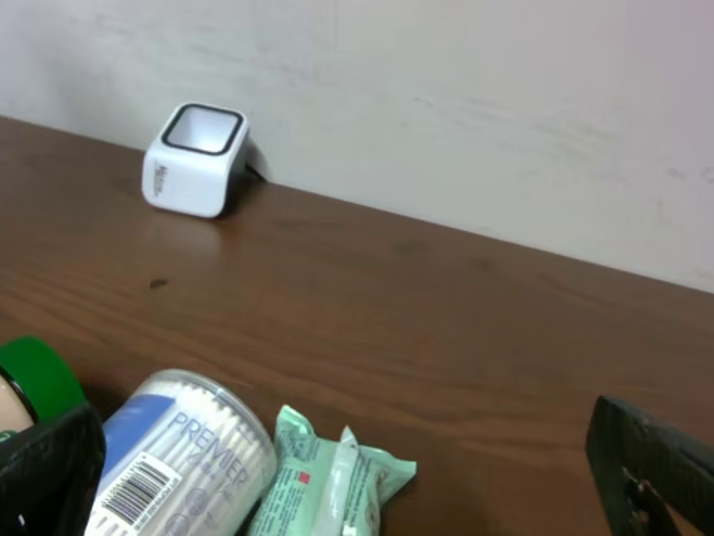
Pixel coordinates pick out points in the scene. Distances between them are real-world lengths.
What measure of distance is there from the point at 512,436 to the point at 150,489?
249 millimetres

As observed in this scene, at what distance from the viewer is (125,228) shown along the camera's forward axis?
458 mm

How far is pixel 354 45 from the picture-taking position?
0.54 m

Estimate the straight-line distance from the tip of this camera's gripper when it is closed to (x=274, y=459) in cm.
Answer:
15.2

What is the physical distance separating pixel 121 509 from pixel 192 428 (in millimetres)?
40

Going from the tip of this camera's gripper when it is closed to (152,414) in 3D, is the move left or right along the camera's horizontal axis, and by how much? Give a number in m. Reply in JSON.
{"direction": "left", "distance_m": 0.082}

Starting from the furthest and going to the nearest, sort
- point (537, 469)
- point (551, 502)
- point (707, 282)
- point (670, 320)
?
point (707, 282)
point (670, 320)
point (537, 469)
point (551, 502)

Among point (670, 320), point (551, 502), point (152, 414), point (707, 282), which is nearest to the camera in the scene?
point (152, 414)

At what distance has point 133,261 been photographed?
1.366 ft

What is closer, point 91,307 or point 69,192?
point 91,307

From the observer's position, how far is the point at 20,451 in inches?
2.78

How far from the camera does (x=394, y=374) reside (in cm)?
36.7

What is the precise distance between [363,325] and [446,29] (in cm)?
33.7

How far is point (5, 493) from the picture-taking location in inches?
2.62

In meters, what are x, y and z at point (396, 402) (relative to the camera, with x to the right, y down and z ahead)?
(0.027, 0.095, 0.342)

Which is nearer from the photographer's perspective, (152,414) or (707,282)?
(152,414)

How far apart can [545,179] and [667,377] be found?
0.831ft

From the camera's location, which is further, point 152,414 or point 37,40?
point 37,40

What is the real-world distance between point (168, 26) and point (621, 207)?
0.58 metres

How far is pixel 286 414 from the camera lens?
282mm

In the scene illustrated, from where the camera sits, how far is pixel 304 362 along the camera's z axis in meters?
0.36

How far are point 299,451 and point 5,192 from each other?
0.43 m

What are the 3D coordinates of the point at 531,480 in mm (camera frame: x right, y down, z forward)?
(111, 135, 311)

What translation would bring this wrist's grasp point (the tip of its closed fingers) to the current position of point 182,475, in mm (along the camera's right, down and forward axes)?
(-63, 46, 89)

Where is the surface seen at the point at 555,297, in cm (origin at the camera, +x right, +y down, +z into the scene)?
(21.2, 3.1, 52.5)

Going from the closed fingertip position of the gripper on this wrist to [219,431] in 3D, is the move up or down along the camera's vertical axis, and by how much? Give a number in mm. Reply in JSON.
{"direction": "down", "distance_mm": 35}

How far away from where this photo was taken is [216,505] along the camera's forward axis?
19.0cm
